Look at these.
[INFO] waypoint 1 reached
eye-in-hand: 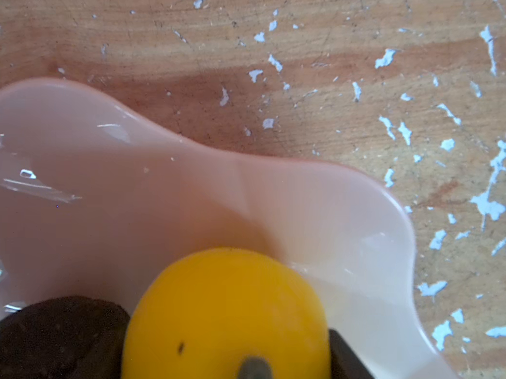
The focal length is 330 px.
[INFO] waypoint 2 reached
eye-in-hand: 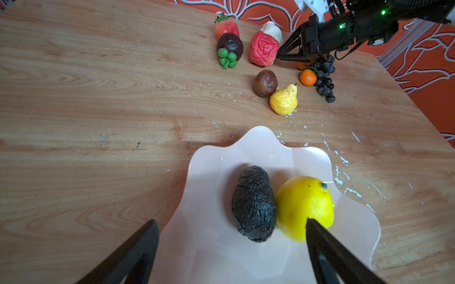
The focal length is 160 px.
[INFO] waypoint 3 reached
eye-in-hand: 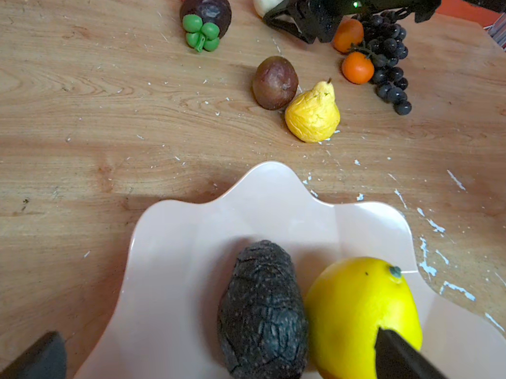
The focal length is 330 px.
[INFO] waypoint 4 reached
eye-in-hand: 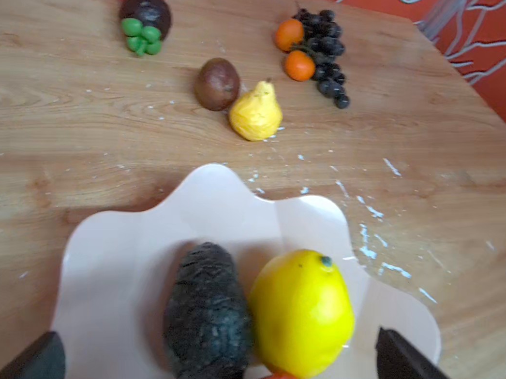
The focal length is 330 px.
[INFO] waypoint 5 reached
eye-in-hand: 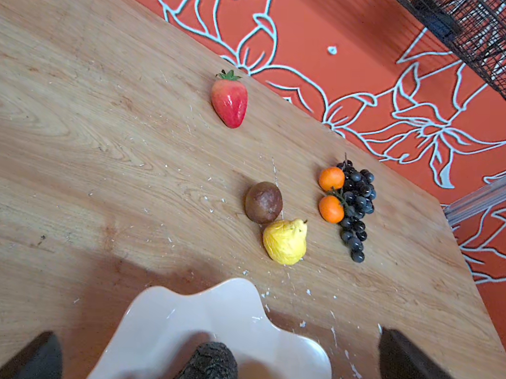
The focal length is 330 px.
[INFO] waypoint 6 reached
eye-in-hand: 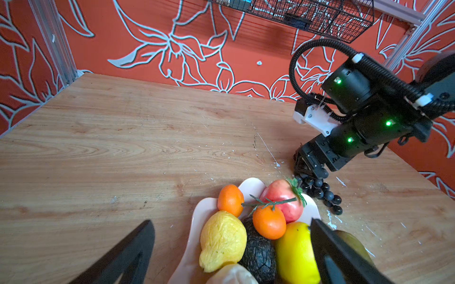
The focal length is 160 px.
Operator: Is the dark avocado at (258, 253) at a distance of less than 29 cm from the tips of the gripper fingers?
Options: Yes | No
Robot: Yes
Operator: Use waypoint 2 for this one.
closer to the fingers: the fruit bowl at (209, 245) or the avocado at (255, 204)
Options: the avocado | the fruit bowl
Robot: the avocado
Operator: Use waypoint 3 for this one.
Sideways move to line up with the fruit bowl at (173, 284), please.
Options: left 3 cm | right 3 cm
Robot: left 3 cm
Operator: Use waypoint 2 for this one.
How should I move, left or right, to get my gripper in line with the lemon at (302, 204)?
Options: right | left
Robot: right
